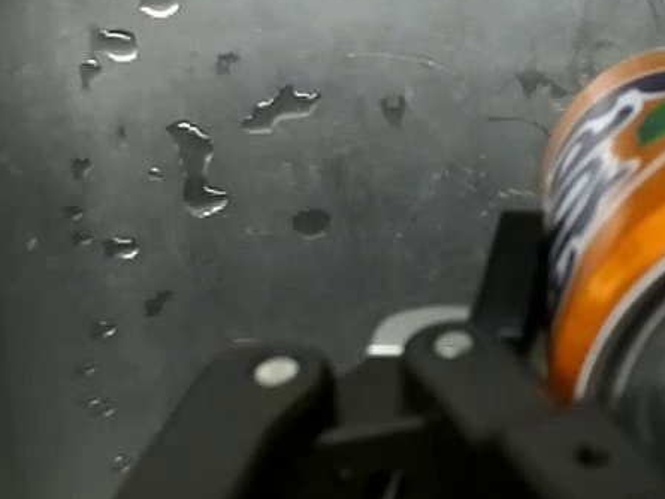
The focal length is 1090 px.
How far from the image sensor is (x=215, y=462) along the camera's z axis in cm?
10.8

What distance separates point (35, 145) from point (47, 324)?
0.202ft

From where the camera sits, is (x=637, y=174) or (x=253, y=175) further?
(x=253, y=175)

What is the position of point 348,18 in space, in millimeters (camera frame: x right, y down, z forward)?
(5, -75, 355)

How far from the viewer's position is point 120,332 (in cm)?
40.0

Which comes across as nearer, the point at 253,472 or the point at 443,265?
the point at 253,472

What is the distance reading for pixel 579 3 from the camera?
33.6 cm

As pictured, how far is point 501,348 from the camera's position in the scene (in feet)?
0.397

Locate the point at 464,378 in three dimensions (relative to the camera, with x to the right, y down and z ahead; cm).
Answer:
(1.4, 1.4, 11.6)

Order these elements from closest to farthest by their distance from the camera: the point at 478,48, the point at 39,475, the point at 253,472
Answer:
the point at 253,472
the point at 478,48
the point at 39,475

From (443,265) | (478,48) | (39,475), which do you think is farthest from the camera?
(39,475)

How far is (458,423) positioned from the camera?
0.109 meters

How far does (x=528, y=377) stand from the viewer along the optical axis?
0.374 feet

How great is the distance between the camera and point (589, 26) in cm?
33.8

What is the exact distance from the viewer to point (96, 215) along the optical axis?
388 mm

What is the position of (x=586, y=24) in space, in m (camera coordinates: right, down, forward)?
(0.081, -0.072, 0.338)

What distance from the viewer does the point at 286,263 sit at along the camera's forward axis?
384 millimetres

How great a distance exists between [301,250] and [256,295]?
0.023m

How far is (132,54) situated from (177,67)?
0.015 m

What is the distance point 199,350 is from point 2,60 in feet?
0.380

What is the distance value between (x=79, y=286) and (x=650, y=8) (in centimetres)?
21.3

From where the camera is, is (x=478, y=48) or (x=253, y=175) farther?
(x=253, y=175)

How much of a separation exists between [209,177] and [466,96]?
0.091 meters
